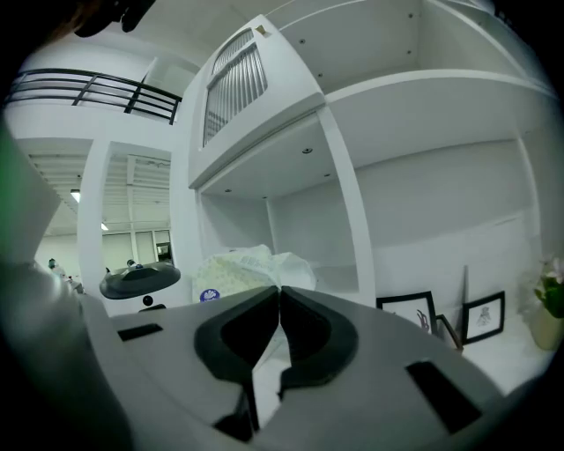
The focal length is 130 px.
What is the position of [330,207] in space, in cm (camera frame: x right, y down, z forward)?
(12.5, -4.1, 34.1)

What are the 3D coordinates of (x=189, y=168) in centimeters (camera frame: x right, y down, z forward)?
(-20.9, -12.2, 25.2)

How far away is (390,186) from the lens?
0.885 ft

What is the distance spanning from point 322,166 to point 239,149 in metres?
0.154

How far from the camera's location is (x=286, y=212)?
16.19 inches

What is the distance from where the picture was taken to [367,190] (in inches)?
11.84

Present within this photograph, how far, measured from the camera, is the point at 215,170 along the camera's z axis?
21.2cm

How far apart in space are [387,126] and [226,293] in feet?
1.061

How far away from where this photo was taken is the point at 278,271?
0.373ft

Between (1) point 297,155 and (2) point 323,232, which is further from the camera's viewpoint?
(2) point 323,232

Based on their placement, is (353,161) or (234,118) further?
(353,161)

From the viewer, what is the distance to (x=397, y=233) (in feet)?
0.877

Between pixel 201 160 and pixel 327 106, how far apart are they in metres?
0.232

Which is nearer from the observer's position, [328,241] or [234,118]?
[234,118]

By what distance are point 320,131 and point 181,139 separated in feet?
5.638

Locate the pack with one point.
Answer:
(242, 269)

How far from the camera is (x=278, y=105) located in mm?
127

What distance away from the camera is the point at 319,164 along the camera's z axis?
226 mm
